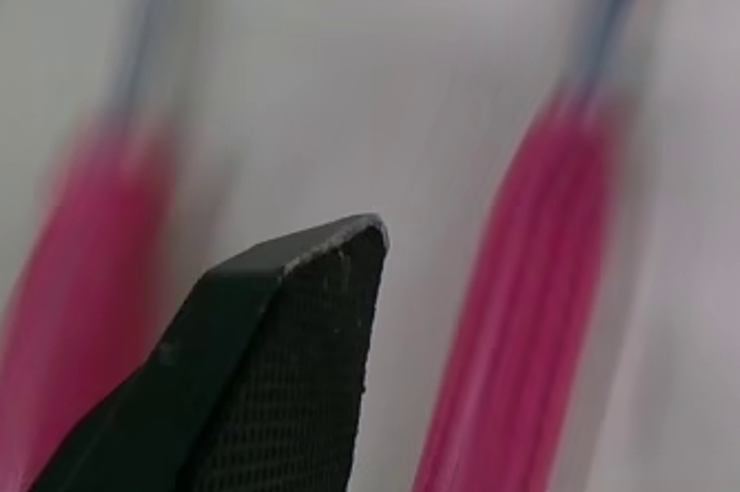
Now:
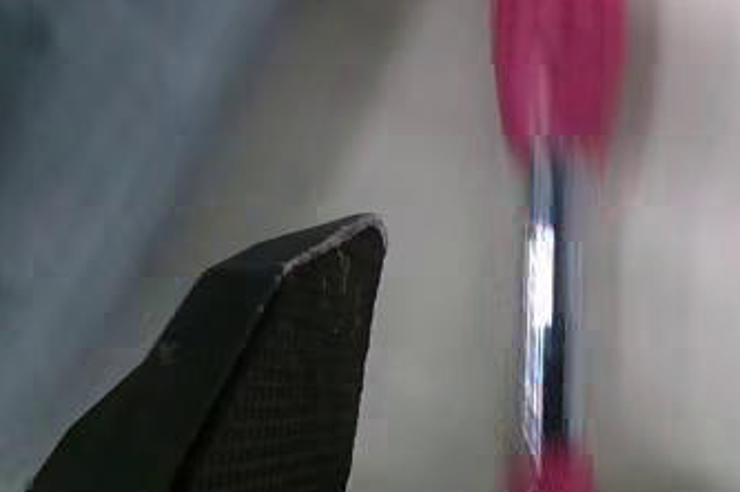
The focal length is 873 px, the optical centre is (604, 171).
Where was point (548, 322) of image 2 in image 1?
out of view
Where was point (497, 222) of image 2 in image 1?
out of view
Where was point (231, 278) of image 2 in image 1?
on the gripper
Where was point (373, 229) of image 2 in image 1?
on the gripper
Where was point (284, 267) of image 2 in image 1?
on the gripper
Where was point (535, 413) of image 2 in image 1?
out of view
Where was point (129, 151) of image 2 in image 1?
out of view
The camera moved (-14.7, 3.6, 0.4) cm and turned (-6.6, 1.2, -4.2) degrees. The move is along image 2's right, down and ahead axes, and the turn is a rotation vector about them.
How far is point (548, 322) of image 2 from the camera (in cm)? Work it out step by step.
In image 1: out of view, so can't triangulate
Estimated depth ≈ 12.8 cm
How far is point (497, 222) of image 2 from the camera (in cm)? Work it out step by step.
In image 1: out of view, so can't triangulate
Estimated depth ≈ 13.1 cm
